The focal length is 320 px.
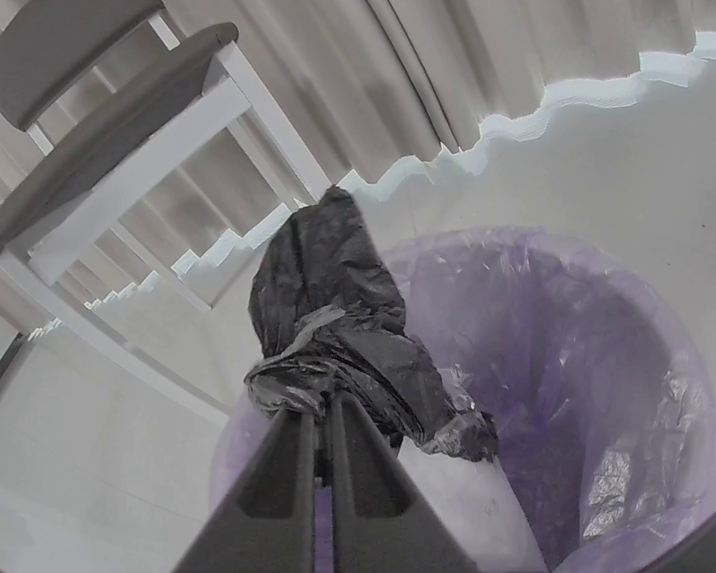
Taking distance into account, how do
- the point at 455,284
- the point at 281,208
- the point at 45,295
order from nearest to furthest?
the point at 455,284, the point at 45,295, the point at 281,208

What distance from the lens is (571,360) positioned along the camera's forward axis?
0.543 feet

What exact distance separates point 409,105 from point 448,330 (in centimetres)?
52.2

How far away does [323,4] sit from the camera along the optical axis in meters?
0.449

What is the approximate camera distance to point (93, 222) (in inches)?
10.53

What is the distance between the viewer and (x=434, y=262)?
202 mm

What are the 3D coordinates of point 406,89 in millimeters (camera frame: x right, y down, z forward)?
(102, -370, 545)

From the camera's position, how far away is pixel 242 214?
2.903ft

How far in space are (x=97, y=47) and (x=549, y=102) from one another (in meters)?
0.967

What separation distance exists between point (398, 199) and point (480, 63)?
1.104 ft

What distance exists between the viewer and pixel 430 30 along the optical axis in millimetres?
448

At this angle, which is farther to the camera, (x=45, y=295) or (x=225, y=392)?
(x=225, y=392)

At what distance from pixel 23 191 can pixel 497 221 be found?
0.626m

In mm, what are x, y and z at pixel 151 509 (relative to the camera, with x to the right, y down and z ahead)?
(-337, 402, 442)

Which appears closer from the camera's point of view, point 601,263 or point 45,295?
point 601,263

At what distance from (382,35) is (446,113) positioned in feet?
0.633

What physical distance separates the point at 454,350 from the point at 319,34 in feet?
2.012

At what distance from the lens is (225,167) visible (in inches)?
31.22

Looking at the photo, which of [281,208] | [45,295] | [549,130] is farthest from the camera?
[281,208]

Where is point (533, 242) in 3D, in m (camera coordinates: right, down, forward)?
(0.095, -0.021, 0.164)

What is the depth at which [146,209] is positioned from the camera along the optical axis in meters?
0.842

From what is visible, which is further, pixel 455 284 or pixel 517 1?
pixel 517 1

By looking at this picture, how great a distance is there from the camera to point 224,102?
28.5 cm
